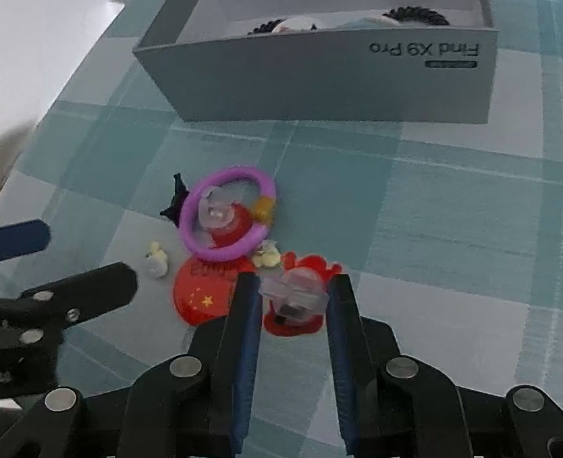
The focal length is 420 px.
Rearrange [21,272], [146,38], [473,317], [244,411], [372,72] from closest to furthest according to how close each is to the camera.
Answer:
[244,411]
[473,317]
[372,72]
[146,38]
[21,272]

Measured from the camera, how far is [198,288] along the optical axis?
0.19 meters

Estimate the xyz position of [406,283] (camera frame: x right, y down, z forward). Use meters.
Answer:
(0.053, 0.024, 0.171)

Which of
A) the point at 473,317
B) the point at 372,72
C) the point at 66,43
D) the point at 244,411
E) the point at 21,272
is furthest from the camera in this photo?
the point at 66,43

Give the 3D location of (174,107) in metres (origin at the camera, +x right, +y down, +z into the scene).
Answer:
(-0.066, -0.072, 0.239)

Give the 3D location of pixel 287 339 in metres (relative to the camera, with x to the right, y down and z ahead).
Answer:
(0.002, 0.048, 0.177)

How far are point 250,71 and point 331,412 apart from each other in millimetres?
161

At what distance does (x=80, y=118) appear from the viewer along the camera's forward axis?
11.41 inches

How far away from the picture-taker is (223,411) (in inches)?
2.91

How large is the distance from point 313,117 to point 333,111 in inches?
0.52

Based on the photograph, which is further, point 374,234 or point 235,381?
point 374,234

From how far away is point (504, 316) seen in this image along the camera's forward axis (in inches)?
5.95

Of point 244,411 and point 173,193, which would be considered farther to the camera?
point 173,193

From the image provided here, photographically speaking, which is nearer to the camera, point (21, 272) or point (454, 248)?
point (454, 248)

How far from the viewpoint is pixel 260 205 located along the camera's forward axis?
19.3 cm

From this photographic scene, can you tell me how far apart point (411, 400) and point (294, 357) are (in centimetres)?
10.6

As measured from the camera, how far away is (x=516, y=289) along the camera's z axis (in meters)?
0.15

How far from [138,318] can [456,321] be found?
0.497 feet

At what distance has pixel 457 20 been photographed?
0.21 m

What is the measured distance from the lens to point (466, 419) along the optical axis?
0.07 meters

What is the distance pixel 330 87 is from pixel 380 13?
0.298ft

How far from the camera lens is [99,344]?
0.20 meters

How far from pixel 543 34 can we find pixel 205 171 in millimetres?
223
